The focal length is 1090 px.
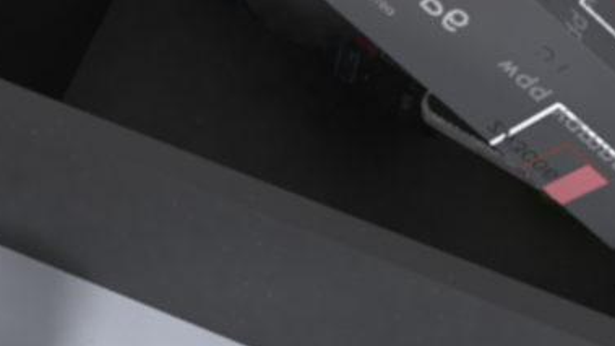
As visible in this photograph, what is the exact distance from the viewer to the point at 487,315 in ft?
1.260

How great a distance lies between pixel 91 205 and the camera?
447 millimetres

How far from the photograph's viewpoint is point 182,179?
14.84 inches

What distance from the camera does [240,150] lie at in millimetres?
617

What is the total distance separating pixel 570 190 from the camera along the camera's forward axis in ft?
1.277

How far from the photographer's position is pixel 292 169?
615 millimetres

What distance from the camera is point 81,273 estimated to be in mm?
572

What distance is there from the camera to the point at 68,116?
0.382m
